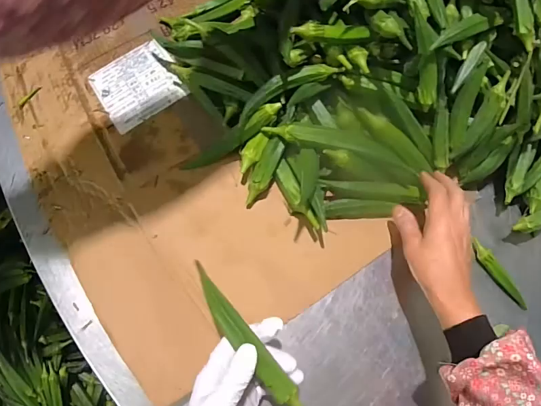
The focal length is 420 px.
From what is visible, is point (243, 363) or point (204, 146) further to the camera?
point (204, 146)

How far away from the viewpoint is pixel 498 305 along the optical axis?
45.6cm

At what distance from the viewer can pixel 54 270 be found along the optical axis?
1.333ft

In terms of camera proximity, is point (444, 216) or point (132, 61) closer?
point (444, 216)

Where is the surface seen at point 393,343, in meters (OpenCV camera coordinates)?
(0.132, 0.154, 0.426)

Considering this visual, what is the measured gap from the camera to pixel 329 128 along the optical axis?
1.421ft

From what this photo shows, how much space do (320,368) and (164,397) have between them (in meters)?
0.165

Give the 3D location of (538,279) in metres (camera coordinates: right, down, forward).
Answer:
(0.362, 0.099, 0.478)

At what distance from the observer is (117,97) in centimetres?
46.5

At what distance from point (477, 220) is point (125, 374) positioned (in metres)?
0.456

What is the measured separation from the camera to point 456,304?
1.146 feet

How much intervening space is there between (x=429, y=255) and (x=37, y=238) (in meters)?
0.416

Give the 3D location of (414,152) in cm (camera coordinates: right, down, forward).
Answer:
(15.7, -5.9, 44.2)

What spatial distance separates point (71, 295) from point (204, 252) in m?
0.154

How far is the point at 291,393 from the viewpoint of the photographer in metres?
0.318

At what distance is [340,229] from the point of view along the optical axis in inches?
17.87

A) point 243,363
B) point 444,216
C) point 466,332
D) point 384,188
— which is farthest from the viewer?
point 384,188

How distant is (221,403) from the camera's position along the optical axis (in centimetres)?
29.6

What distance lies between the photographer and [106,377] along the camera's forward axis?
38.3 cm

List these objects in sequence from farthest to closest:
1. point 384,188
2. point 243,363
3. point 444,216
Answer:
1. point 384,188
2. point 444,216
3. point 243,363

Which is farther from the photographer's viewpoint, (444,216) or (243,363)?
(444,216)

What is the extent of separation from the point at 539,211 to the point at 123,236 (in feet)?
1.668

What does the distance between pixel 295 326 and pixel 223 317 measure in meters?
0.111
